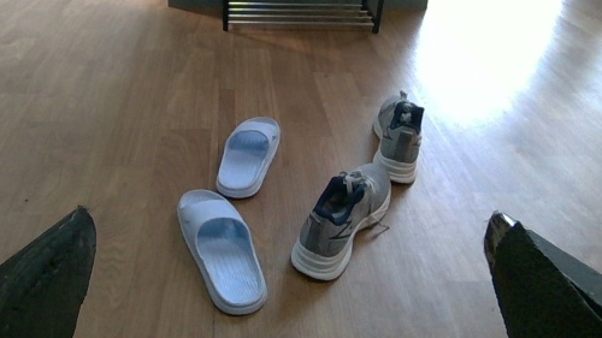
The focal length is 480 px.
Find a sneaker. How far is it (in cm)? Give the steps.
Pixel: (396, 128)
Endpoints: (377, 135), (420, 138)
Size in pixels = √((420 − 377)² + (138 − 135)²) = 43 px
Physical size ≈ 8.3 cm
Depth = focal length × physical size ÷ size in pixels = 480 × 8.3 ÷ 43 = 92.7 cm
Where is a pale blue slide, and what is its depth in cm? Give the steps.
Pixel: (217, 236)
Endpoints: (196, 263), (251, 238)
Size in pixels = √((251 − 196)² + (263 − 238)²) = 60 px
Physical size ≈ 9.3 cm
Depth = focal length × physical size ÷ size in pixels = 480 × 9.3 ÷ 60 = 74.4 cm
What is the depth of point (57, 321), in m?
0.085
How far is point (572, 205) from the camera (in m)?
0.843
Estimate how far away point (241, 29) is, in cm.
153.2
